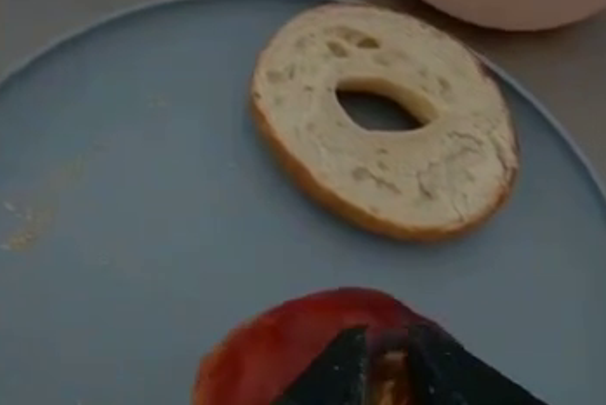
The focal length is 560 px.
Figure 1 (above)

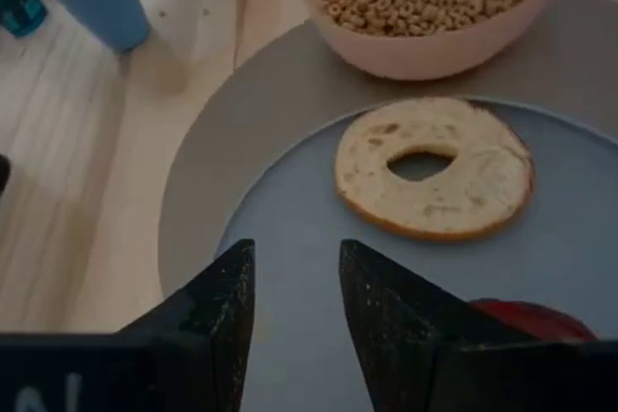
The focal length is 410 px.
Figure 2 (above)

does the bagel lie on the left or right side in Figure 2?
right
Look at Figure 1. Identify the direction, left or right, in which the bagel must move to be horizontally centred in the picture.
left
